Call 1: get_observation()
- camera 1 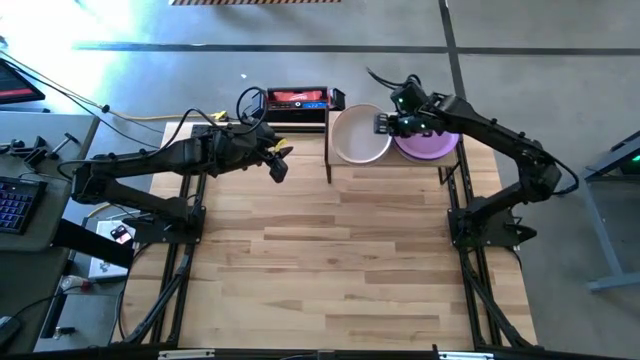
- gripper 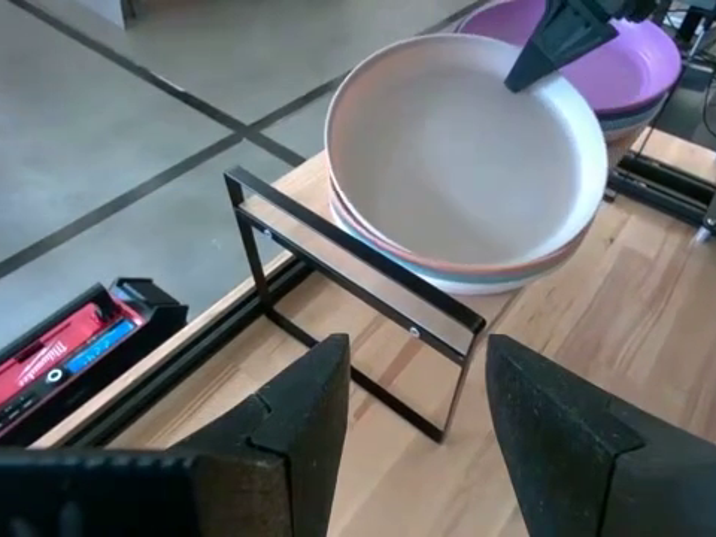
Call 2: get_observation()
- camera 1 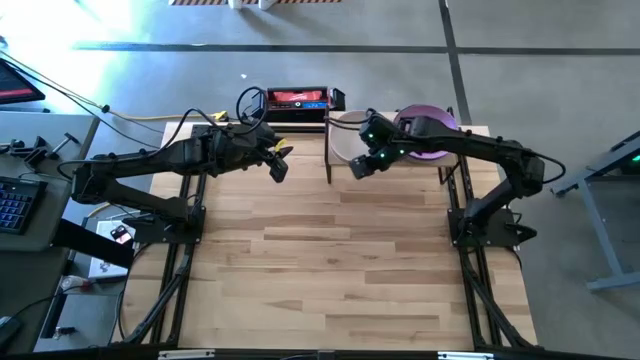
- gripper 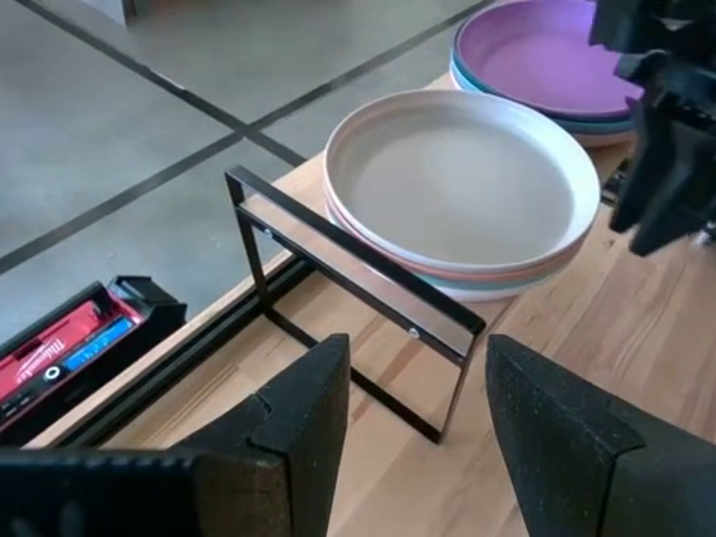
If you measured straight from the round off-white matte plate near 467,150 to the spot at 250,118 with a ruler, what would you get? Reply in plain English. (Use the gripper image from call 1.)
The actual distance between the round off-white matte plate near 467,150 and the spot at 250,118 is close to 214.1 centimeters.
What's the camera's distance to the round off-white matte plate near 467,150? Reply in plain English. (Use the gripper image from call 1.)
The camera depth at the round off-white matte plate near 467,150 is 34.0 centimeters.
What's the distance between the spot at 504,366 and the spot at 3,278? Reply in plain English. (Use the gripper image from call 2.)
The distance from the spot at 504,366 to the spot at 3,278 is 195.3 centimeters.
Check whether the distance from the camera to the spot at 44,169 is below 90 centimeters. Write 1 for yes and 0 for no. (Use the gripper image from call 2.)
0
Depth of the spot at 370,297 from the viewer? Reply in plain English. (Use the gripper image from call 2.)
The distance between the lens and the spot at 370,297 is 30.5 centimeters.
